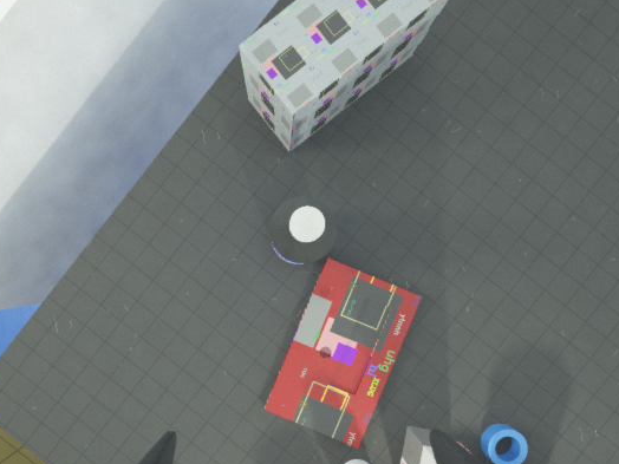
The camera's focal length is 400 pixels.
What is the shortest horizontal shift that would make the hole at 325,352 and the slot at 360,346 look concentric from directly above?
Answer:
roughly 45 mm
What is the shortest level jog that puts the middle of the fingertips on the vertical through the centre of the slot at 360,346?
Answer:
roughly 109 mm
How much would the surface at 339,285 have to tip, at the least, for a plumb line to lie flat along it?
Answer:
roughly 90 deg
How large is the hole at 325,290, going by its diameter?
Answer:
roughly 16 mm
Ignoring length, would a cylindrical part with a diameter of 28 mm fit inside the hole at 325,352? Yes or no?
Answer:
no
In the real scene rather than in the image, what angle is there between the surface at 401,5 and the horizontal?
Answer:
roughly 0 deg
